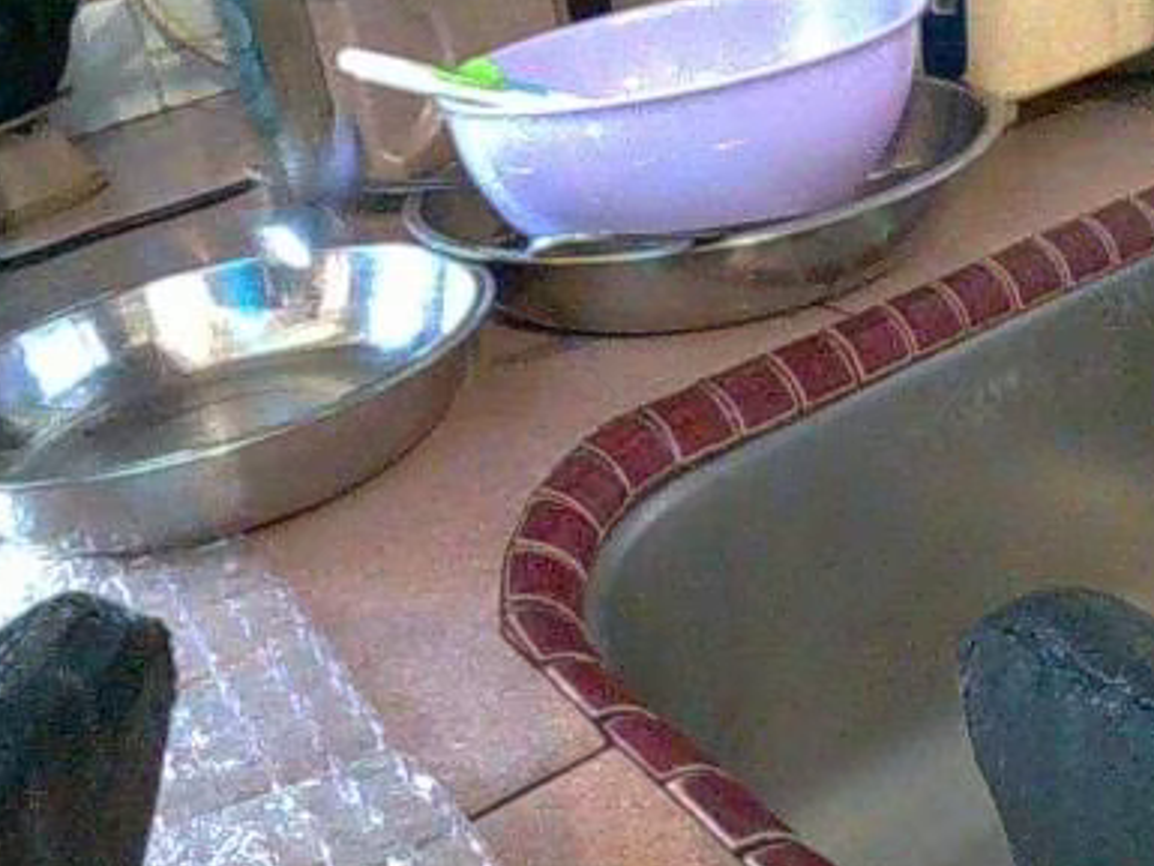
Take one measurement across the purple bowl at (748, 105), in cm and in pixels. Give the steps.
Physical size ~ 12.4 cm
Edge pixels: (461, 152), (911, 80)
Size in the image = sqrt((911 - 461)**2 + (152 - 80)**2) = 456 px
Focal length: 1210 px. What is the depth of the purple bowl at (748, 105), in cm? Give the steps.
Depth = focal length * physical size / size in the image = 1210 * 12.4 / 456 = 32.9 cm
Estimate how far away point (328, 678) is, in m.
0.225
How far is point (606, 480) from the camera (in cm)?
28.1
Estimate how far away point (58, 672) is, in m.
0.079
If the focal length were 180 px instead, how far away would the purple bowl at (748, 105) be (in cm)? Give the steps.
Depth = focal length * physical size / size in the image = 180 * 12.4 / 456 = 4.9 cm
